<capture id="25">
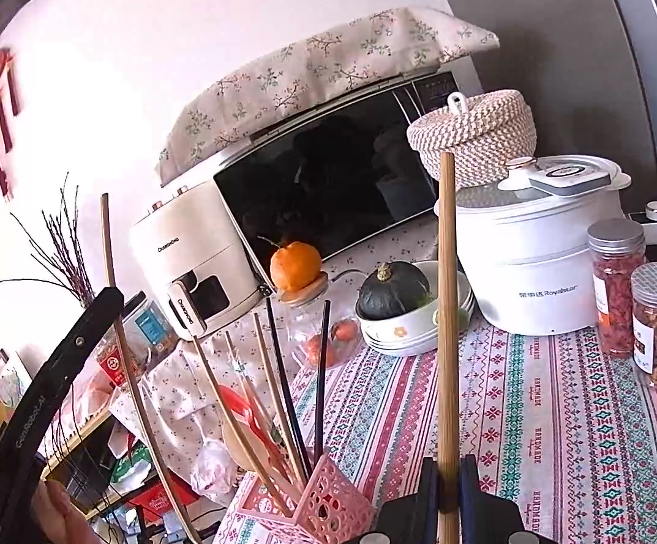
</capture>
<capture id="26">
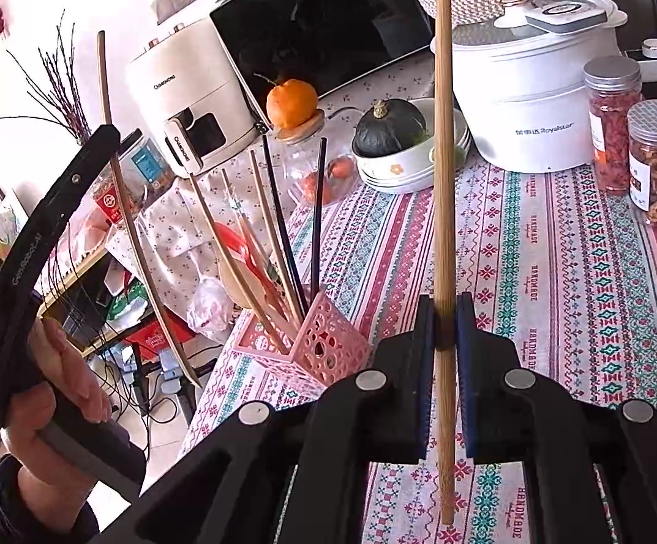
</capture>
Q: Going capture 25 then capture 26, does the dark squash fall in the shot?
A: no
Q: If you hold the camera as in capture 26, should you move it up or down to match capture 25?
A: up
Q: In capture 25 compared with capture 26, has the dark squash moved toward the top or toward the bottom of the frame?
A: toward the bottom
